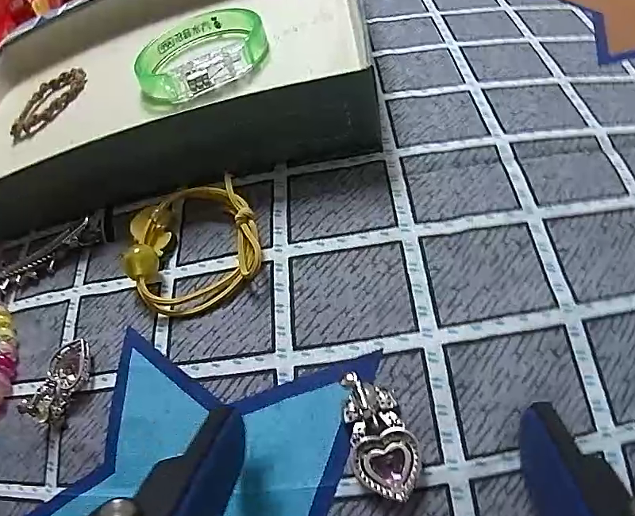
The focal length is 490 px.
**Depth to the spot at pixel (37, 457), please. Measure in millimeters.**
141 millimeters

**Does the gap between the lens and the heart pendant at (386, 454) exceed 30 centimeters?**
no

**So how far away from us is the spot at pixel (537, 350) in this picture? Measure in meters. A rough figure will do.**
0.13 meters

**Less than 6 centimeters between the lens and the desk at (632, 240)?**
no

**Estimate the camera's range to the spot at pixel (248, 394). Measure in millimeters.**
139 millimeters

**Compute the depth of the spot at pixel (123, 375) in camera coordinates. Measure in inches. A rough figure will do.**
6 inches

